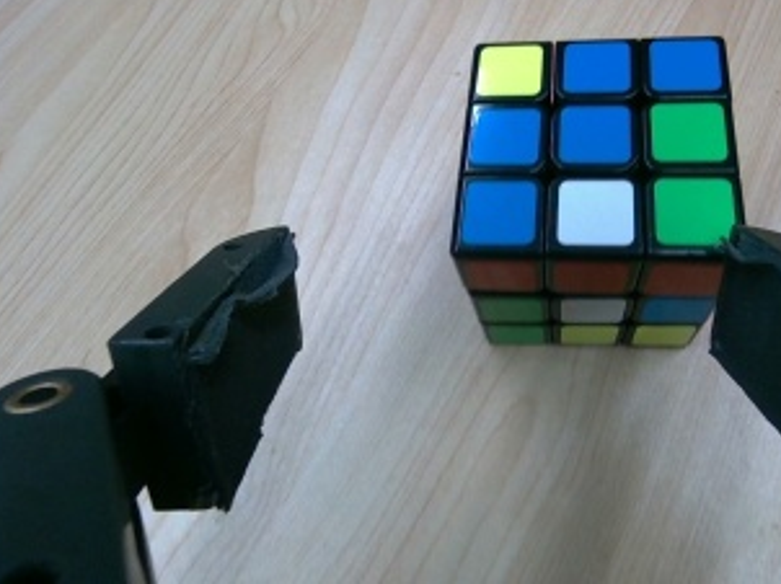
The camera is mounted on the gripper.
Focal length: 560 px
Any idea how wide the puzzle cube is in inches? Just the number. 2.1
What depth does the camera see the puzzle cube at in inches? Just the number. 4.3
